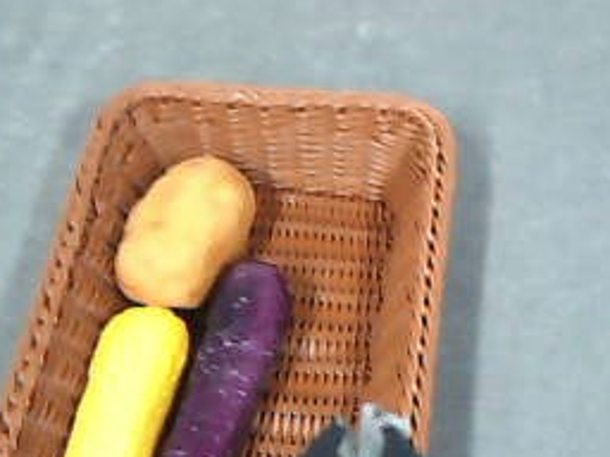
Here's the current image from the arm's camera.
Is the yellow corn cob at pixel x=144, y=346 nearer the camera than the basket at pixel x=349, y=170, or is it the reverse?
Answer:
yellow corn cob
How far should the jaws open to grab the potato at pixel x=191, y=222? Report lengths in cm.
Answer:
5.5
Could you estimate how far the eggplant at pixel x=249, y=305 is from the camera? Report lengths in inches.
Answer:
20.7
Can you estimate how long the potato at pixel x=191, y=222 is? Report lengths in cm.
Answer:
8.7
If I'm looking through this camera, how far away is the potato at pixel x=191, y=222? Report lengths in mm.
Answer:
540
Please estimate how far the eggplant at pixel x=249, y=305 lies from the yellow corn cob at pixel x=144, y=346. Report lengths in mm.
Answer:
54
